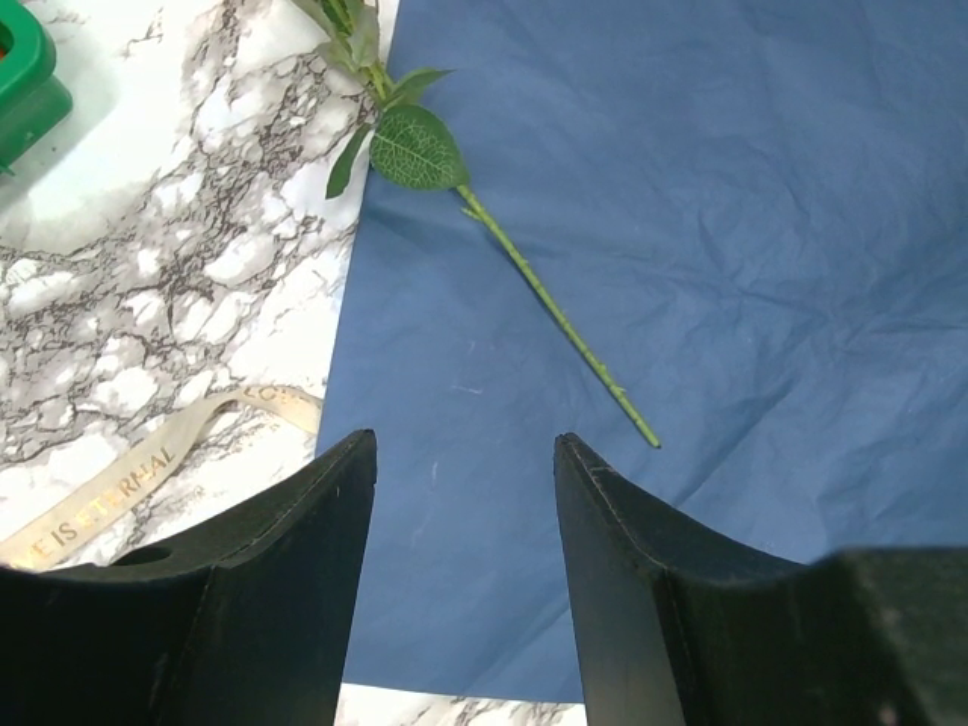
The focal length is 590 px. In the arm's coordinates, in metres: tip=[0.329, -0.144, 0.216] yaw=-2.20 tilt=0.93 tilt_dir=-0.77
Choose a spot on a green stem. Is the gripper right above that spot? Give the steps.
Green stem: at (481, 215)
Spot straight below the gripper: (417, 417)
Gap right in the image ≈ 0.036 m
Gap up in the image ≈ 0.117 m
Image right, in the arm's axes = (cos(yaw), sin(yaw)) = (cos(-2.20), sin(-2.20)) = (-0.589, -0.808)
Image up, in the arm's axes = (-sin(yaw), cos(yaw)) = (0.808, -0.589)
Move = gap right × image right + gap up × image up = 0.036 × (-0.589, -0.808) + 0.117 × (0.808, -0.589) = (0.073, -0.098) m
Goal = tip + move = (0.329, -0.144) + (0.073, -0.098) = (0.402, -0.242) m
Distance to move = √(0.073² + (-0.098)²) = 0.122 m
Lined up (within 0.02 m)? 0.122 ≥ 0.02, so no
